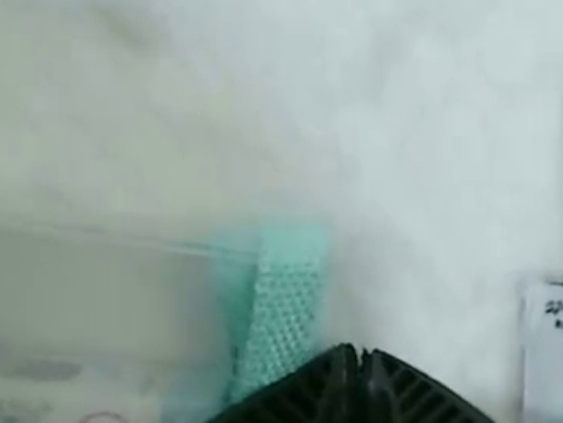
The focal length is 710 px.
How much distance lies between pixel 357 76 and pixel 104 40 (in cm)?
4.7

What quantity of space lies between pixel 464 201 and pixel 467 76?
0.024 metres

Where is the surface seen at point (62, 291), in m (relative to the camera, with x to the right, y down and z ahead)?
(-0.043, 0.016, 0.148)

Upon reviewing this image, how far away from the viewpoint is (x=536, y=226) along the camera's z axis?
138 mm

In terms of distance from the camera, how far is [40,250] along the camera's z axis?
0.147 m

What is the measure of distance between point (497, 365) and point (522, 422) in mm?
14

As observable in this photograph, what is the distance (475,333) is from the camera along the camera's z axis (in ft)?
0.466

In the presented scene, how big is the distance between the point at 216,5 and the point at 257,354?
64 millimetres

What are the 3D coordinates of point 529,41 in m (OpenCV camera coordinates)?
(0.046, -0.032, 0.132)

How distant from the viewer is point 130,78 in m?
0.141

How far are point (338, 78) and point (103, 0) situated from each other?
4.4 cm

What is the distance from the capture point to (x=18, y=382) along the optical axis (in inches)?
5.59

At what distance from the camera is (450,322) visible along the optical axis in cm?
14.2

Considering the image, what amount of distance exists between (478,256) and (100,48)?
82mm

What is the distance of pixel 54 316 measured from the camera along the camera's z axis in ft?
0.487

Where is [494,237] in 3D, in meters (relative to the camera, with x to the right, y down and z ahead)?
(0.042, 0.005, 0.138)

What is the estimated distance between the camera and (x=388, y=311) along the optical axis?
14.2cm

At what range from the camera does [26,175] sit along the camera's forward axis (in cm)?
14.5
